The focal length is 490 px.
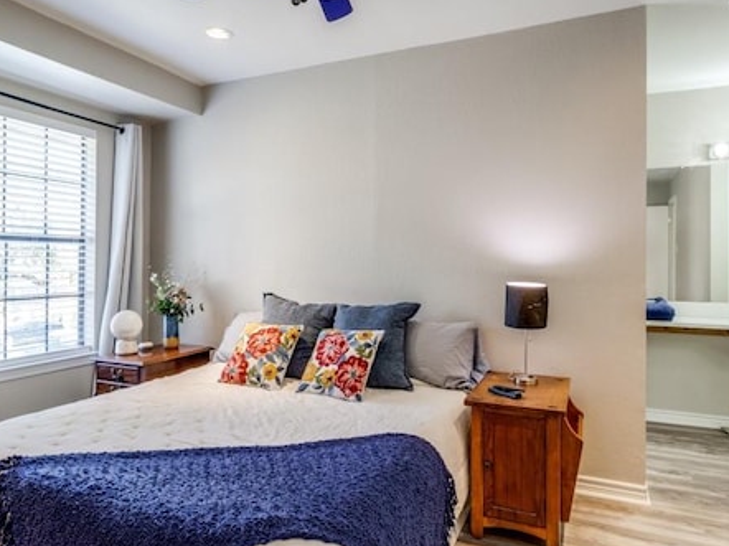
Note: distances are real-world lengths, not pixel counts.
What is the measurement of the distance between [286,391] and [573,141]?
219 cm

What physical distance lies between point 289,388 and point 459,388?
3.12 ft

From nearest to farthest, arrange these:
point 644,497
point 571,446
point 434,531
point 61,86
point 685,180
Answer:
1. point 434,531
2. point 571,446
3. point 644,497
4. point 61,86
5. point 685,180

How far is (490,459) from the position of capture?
2.36m

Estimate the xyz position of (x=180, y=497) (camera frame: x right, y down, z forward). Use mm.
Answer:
(-526, 644, 1426)

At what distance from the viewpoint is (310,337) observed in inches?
118

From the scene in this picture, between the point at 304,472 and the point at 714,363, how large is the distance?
382 centimetres

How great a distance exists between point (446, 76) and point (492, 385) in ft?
6.47

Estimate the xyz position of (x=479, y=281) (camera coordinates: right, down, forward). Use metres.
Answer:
(0.73, 0.05, 3.09)

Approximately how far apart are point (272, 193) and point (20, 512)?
104 inches

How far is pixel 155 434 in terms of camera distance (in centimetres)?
201

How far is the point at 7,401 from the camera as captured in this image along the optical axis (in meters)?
3.31

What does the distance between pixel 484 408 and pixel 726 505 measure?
1596 mm

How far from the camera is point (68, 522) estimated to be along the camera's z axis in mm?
1427

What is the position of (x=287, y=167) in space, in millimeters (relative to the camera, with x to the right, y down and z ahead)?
(-573, -798, 3726)

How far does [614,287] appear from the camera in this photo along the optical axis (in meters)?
2.77

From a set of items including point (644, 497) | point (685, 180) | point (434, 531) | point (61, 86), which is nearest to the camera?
point (434, 531)

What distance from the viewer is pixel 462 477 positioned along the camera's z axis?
2.39 metres

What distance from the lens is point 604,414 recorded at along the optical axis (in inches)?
110

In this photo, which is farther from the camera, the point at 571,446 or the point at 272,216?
the point at 272,216

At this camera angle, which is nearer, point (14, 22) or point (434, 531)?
point (434, 531)

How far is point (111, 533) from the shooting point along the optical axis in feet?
4.41
